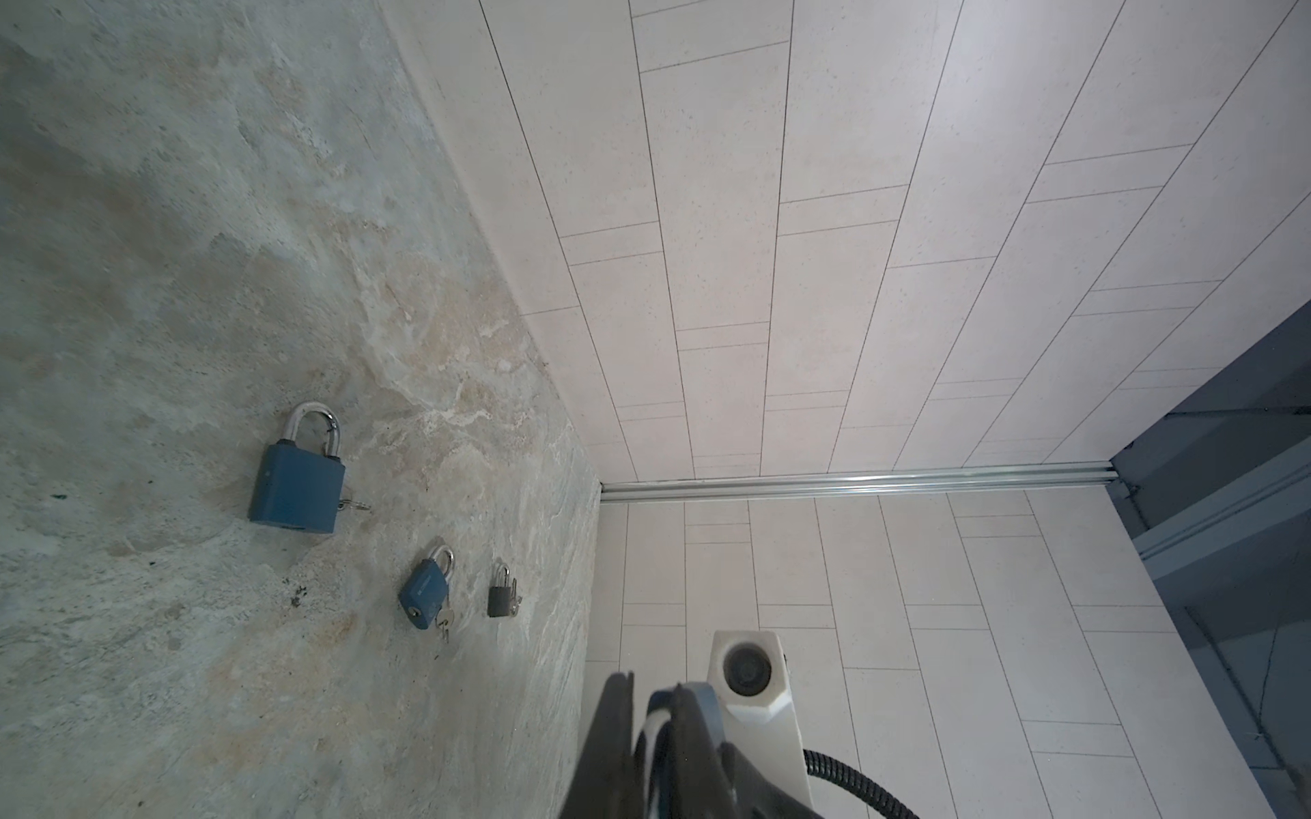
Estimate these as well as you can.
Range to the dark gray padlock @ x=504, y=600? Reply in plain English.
Roughly 486 millimeters.
